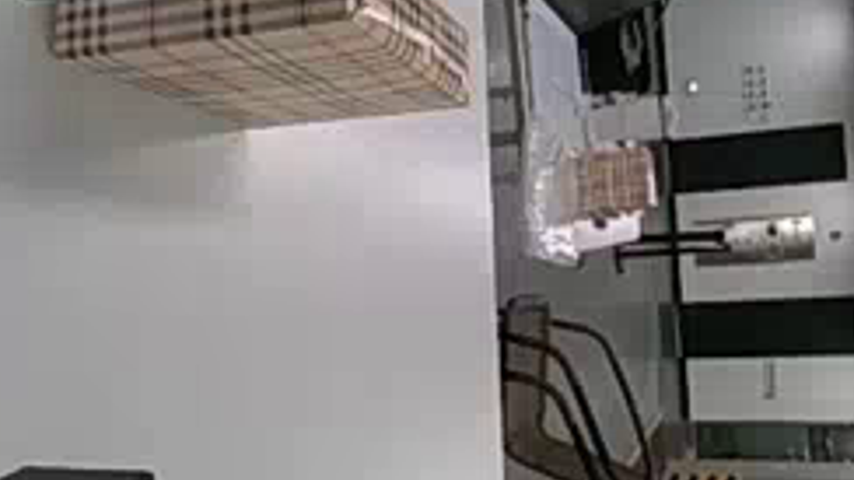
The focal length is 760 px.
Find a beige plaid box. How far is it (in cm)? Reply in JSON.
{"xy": [285, 29], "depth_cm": 21.4}
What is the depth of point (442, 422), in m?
0.53
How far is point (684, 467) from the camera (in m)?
8.17
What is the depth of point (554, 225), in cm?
125.3
